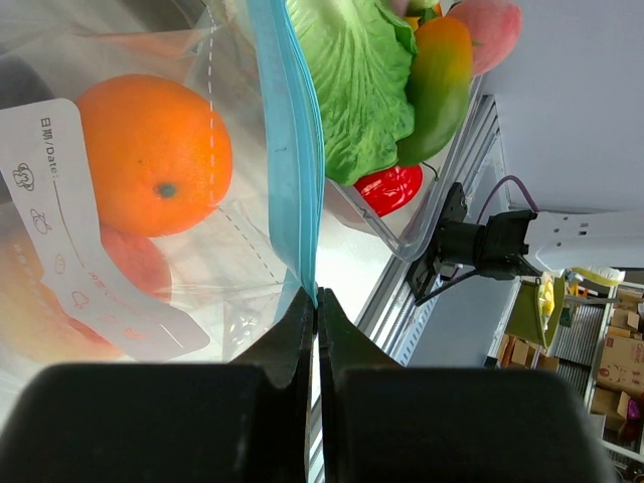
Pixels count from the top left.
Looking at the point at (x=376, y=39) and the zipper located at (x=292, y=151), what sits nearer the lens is the zipper located at (x=292, y=151).
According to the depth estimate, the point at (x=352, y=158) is 9.7 inches from the camera.
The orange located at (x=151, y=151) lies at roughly 6.9 inches from the camera.
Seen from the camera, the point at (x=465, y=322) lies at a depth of 30.6 inches.
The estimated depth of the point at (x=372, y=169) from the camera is 10.6 inches.
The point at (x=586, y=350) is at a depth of 135.7 inches.
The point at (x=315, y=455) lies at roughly 3.2 inches from the camera.
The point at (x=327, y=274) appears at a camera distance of 16.4 inches.
